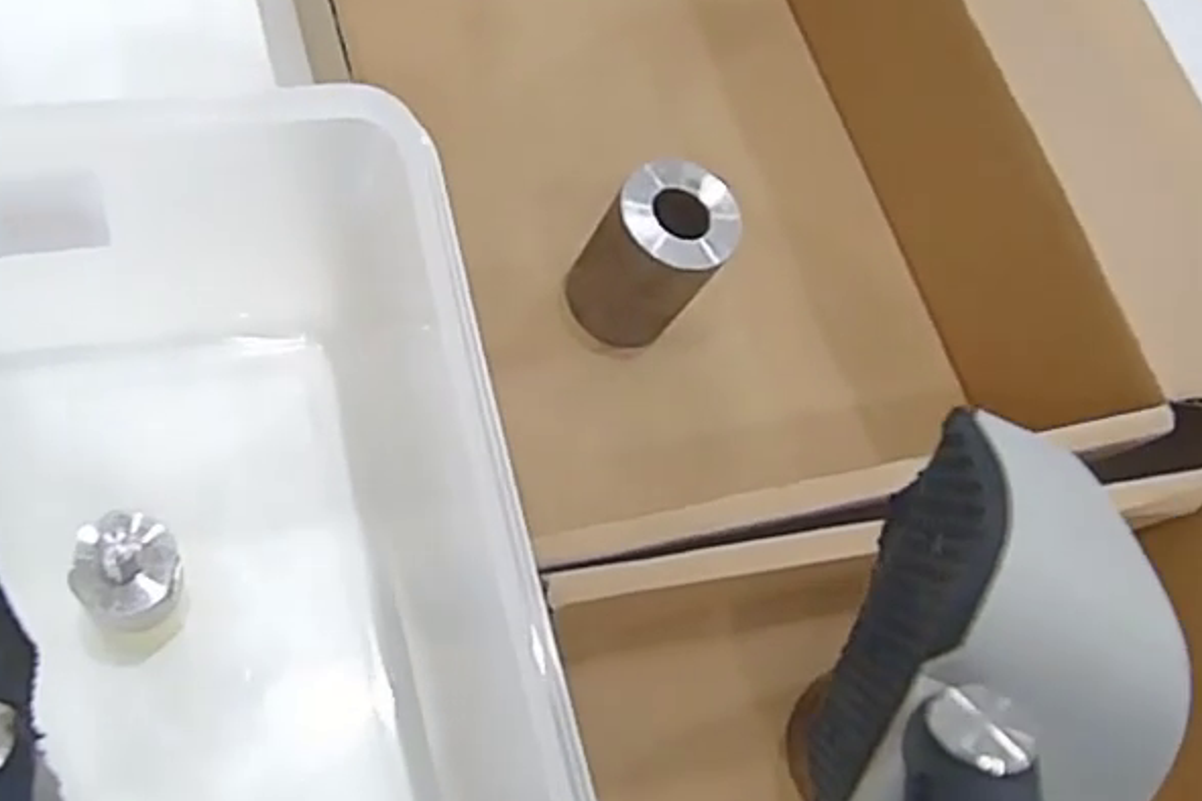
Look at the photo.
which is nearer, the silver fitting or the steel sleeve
the silver fitting
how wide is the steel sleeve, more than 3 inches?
no
